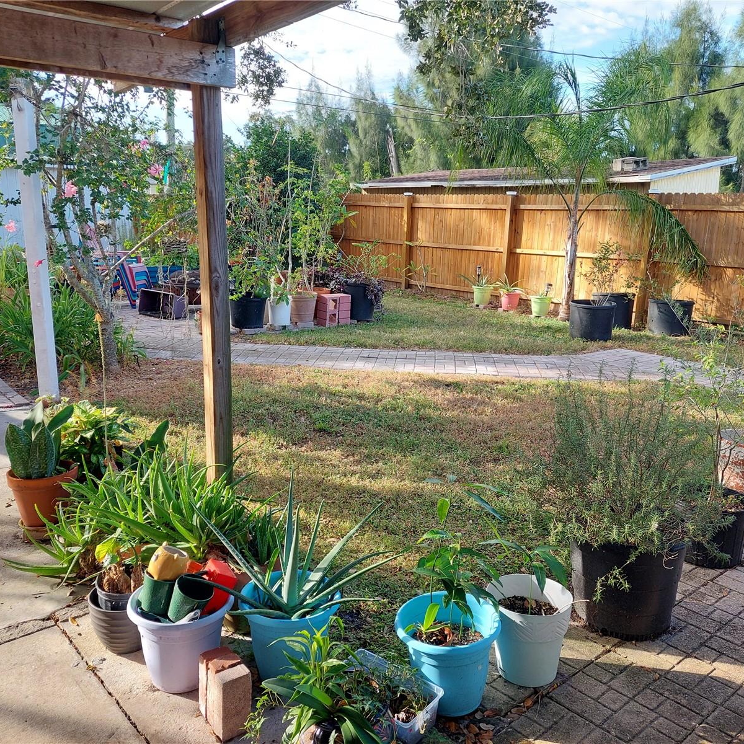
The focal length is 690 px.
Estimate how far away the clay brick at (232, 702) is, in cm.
218.1
